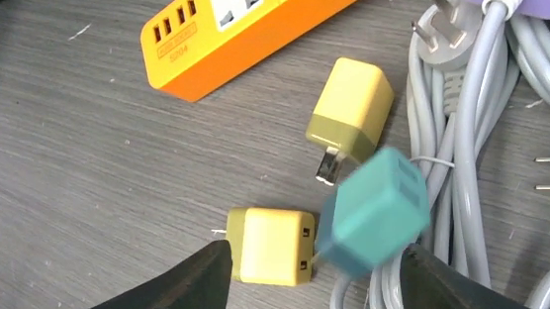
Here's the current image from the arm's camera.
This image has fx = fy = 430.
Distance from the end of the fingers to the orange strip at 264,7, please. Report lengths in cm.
14.6 cm.
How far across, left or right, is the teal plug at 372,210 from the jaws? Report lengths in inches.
Right by 0.9 in.
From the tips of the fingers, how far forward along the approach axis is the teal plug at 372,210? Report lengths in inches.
0.7 in.
